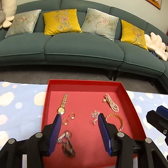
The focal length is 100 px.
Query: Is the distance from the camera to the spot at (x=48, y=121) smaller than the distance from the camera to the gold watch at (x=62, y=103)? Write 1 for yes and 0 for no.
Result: 1
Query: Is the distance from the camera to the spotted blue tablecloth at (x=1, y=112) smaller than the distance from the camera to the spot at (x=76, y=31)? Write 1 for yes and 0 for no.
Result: 1
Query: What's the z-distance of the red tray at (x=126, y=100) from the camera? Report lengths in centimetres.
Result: about 28.0 centimetres
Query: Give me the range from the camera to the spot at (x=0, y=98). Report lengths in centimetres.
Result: about 23.8 centimetres
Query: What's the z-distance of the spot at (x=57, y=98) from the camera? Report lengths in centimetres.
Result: about 28.6 centimetres
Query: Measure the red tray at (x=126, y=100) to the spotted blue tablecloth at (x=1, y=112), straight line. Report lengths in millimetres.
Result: about 391 millimetres
